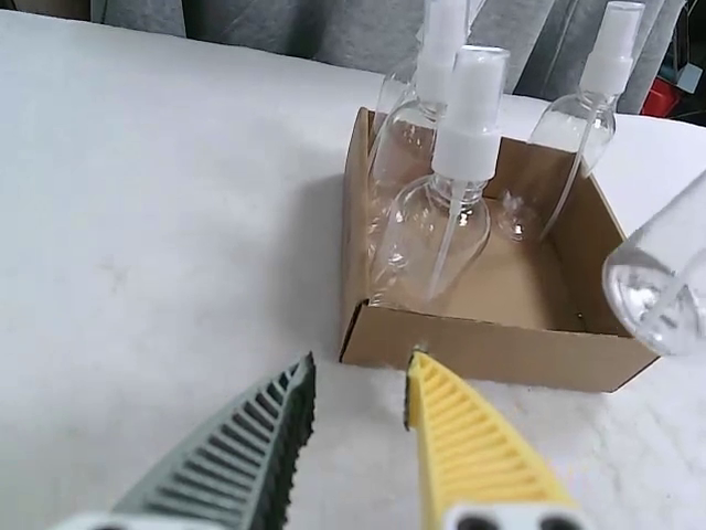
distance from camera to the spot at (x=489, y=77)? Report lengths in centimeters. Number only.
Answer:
14.9
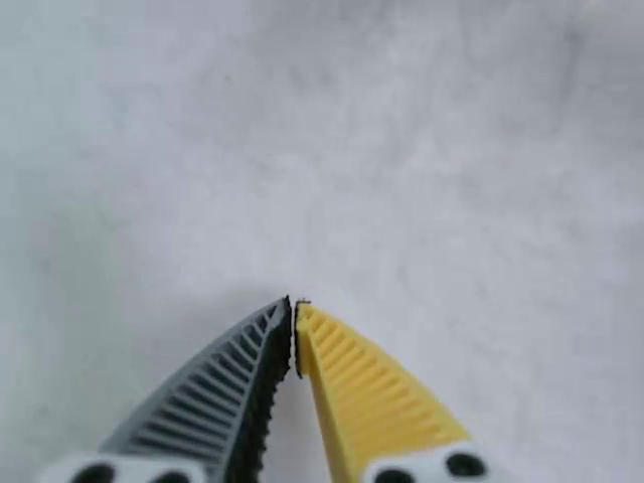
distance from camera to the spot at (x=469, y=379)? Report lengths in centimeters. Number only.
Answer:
12.9
